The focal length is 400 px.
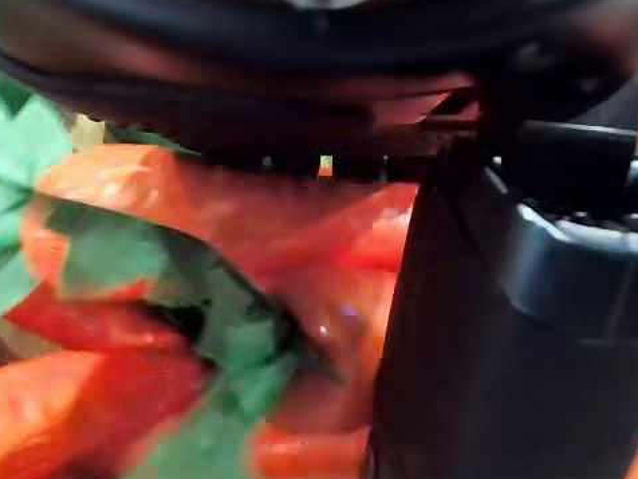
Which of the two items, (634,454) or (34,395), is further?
(34,395)

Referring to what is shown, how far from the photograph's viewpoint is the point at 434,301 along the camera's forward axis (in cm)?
6.4

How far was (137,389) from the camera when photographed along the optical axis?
0.339 feet

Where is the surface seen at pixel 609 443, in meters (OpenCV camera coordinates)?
(0.037, 0.026, 0.051)

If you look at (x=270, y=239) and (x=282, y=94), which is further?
(x=270, y=239)

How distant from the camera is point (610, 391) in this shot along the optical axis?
1.88 inches

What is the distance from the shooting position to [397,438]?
0.253 ft

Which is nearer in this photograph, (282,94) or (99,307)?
(282,94)

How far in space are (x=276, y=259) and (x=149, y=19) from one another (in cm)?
6.3

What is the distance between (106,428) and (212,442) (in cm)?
2.6

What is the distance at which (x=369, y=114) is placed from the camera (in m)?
0.057

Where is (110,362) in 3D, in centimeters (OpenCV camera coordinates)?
(-5.2, 3.1, 10.1)

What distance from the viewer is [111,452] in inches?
4.03

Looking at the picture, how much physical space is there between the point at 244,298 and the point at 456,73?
0.249 ft

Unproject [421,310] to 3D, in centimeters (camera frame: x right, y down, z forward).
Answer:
(1.7, 1.2, 6.8)

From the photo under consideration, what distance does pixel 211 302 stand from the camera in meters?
0.107

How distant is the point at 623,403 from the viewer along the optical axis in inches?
1.90

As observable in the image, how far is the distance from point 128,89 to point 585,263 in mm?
61

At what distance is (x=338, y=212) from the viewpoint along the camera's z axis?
3.68 inches

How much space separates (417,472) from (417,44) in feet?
0.223

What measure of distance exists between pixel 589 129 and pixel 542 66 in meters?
0.014

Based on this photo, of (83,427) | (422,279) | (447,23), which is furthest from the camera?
(83,427)

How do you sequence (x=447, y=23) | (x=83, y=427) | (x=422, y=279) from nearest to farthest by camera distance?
(x=447, y=23), (x=422, y=279), (x=83, y=427)
